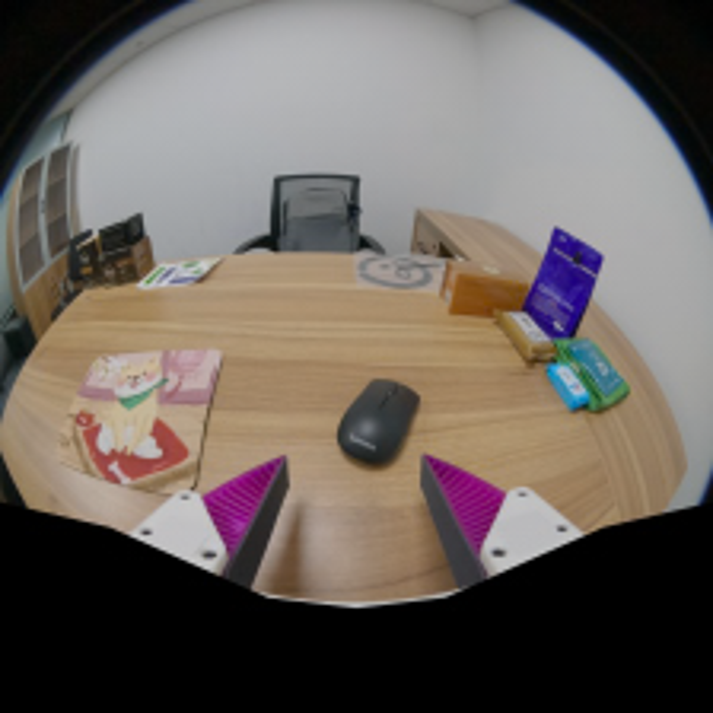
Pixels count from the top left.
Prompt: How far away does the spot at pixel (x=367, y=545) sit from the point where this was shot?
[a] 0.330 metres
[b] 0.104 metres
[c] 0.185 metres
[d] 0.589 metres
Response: [c]

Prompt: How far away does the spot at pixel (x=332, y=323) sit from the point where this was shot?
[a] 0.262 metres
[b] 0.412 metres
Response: [b]

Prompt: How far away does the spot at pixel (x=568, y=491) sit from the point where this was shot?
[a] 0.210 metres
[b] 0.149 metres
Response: [a]

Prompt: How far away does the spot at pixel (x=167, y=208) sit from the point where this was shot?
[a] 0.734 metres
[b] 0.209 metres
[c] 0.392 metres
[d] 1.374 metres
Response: [d]

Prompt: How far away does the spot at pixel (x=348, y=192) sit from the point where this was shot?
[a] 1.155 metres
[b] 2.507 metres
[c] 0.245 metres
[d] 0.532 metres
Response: [a]

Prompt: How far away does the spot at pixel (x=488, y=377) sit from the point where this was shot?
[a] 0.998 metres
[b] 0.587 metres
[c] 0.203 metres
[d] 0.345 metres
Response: [d]

